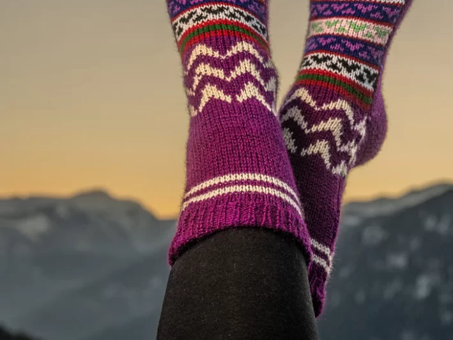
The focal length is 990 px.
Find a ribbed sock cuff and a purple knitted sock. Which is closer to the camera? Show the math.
Ribbed sock cuff: pixel (238, 217), depth ≈ 73.6 cm
Purple knitted sock: pixel (346, 64), depth ≈ 99.2 cm
Comparison: 73.6 < 99.2
Closer: ribbed sock cuff
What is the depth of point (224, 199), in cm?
75.4
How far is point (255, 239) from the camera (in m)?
0.73
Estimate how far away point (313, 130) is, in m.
0.92
